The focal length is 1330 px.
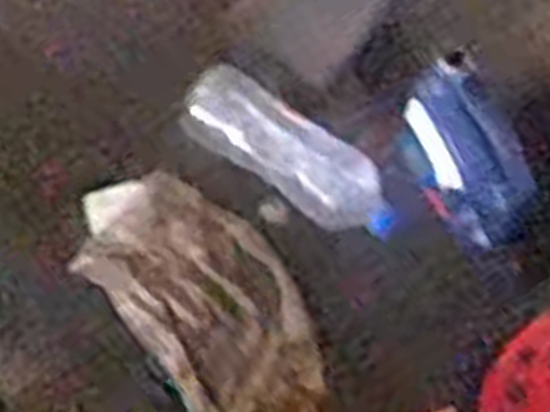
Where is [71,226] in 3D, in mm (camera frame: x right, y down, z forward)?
(-256, 26, 1660)

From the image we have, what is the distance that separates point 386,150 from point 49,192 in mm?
442

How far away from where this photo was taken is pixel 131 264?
1632 millimetres

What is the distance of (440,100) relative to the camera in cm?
156.7

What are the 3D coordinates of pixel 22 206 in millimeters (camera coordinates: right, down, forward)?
(-320, 1, 1672)

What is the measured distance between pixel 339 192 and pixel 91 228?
0.314 meters

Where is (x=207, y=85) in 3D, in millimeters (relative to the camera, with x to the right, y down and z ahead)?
(-86, -152, 1679)

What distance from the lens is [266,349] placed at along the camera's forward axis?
1633mm

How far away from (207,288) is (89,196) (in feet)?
0.647

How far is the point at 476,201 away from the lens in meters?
1.618

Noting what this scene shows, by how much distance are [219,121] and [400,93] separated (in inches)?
9.30

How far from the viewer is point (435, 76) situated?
1.545 meters

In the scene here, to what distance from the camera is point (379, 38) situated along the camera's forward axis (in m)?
1.707

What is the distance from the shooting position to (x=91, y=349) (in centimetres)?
161.0

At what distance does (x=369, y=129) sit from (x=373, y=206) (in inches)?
4.64

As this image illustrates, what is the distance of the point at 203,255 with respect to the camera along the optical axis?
1.658 meters

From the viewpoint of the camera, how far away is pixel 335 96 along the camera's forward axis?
174.0 cm

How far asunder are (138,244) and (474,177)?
418 mm
